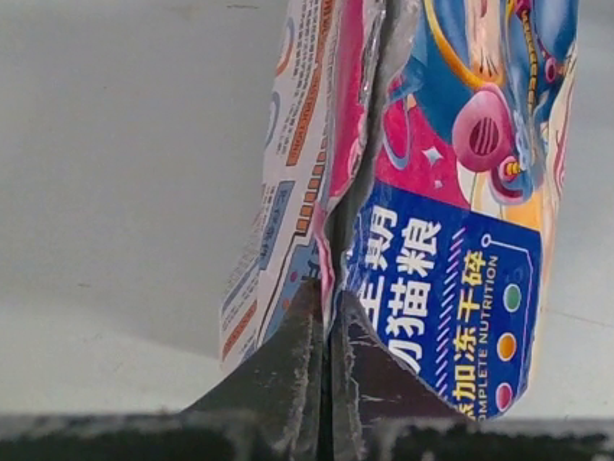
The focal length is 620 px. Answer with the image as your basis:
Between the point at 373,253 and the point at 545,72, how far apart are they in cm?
14.2

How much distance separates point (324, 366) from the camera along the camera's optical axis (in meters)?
0.099

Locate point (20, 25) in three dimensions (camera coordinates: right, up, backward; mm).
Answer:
(-234, 168, -519)

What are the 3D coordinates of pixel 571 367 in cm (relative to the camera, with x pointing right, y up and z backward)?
(16.9, -8.7, -38.6)

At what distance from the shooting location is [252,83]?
0.462 meters

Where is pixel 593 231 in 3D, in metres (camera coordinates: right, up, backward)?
(0.186, -0.001, -0.393)

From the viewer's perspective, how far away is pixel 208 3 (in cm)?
47.9

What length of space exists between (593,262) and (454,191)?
216 mm

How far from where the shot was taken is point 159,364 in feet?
1.483

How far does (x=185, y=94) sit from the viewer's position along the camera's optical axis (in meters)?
0.474

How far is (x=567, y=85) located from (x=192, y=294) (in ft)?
0.936

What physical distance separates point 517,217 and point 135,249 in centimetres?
30.7

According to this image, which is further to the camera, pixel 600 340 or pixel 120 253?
pixel 120 253

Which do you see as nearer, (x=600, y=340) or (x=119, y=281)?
(x=600, y=340)

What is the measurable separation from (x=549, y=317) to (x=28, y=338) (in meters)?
0.378

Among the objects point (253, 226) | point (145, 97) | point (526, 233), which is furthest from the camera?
point (145, 97)

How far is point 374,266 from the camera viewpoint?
0.205 metres

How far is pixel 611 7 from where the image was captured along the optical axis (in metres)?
0.407

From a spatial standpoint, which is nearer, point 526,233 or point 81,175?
point 526,233

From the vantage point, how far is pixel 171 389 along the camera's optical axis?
447 millimetres

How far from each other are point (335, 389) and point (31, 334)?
448 mm

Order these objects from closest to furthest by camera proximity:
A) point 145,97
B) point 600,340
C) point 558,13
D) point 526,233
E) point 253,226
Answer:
point 526,233, point 558,13, point 600,340, point 253,226, point 145,97

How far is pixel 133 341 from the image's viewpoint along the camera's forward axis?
1.505 feet
